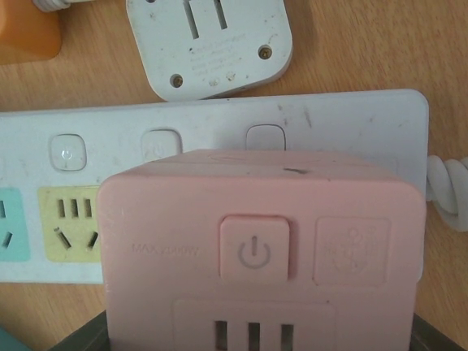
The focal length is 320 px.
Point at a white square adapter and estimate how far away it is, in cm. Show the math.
Location: (205, 49)
Edges: (139, 50), (292, 50)
Size in the image = 292 - 139 = 153 px
Real size ~ 6.6 cm
Depth = focal length * real size / size in the image = 320 * 6.6 / 153 = 13.8 cm
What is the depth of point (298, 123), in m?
0.121
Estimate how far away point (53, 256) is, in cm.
14.2
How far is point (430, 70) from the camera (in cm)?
14.0
